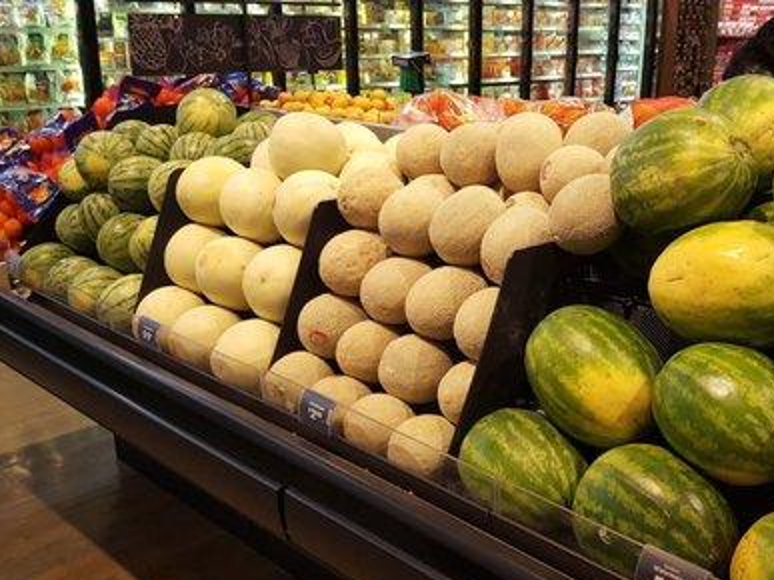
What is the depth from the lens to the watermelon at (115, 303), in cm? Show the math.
Edge pixels: (136, 273), (120, 332)
Physical span parallel to the image plane ≈ 15.8 cm
Apparent span = sqrt((136 - 120)^2 + (332 - 273)^2) = 61 px
Focal length ≈ 890 px
Distance = focal length * physical span / apparent span = 890 * 15.8 / 61 = 230.5 cm
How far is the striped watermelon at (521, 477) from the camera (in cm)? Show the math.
Edge pixels: (462, 440), (576, 488)
Physical span parallel to the image plane ≈ 18.7 cm
Apparent span = sqrt((576 - 462)^2 + (488 - 440)^2) = 124 px
Distance = focal length * physical span / apparent span = 890 * 18.7 / 124 = 134.2 cm
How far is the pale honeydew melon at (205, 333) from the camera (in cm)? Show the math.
Edge pixels: (216, 306), (182, 360)
Physical span parallel to the image plane ≈ 14.9 cm
Apparent span = sqrt((216 - 182)^2 + (360 - 306)^2) = 64 px
Distance = focal length * physical span / apparent span = 890 * 14.9 / 64 = 207.2 cm
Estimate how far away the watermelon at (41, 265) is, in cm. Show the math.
Edge pixels: (61, 243), (22, 283)
Physical span parallel to the image plane ≈ 16.6 cm
Apparent span = sqrt((61 - 22)^2 + (283 - 243)^2) = 56 px
Distance = focal length * physical span / apparent span = 890 * 16.6 / 56 = 263.8 cm
